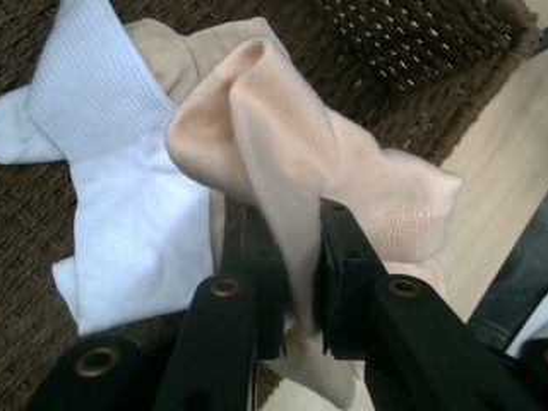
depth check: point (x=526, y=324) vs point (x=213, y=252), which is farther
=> Point (x=526, y=324).
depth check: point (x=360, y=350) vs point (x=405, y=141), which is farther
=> Point (x=405, y=141).
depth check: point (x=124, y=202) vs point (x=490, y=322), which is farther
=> Point (x=490, y=322).
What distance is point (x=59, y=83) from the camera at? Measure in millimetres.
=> Estimated at 193 mm.
